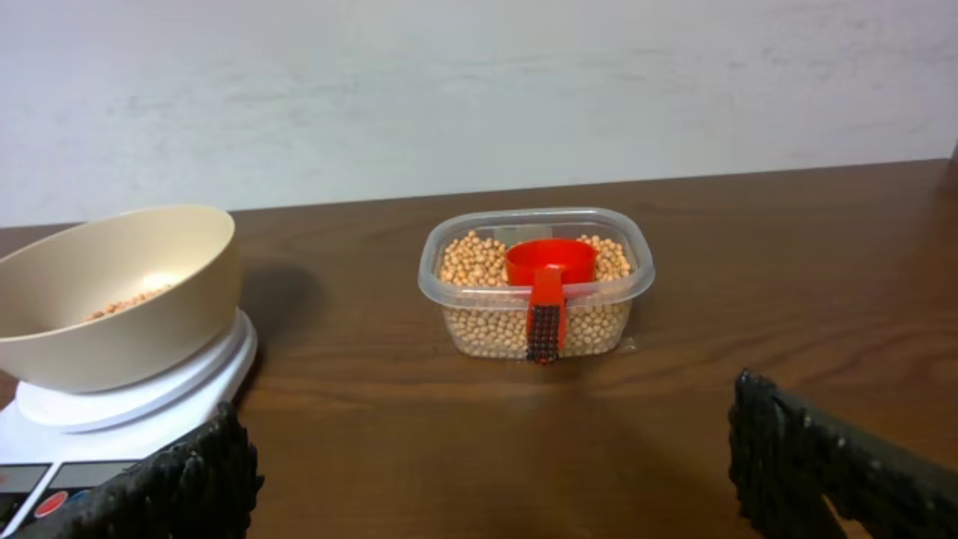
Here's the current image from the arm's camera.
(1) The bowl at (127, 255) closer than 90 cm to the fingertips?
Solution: Yes
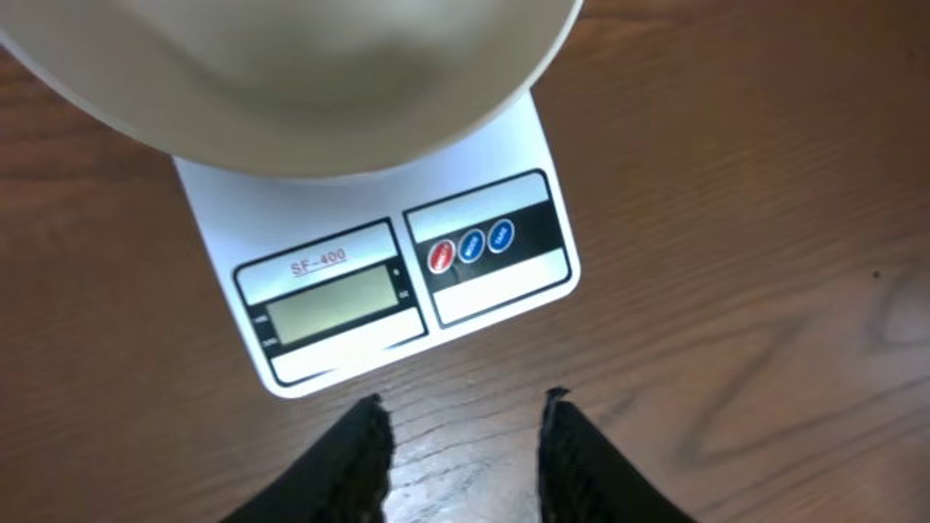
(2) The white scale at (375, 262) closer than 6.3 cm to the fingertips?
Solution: No
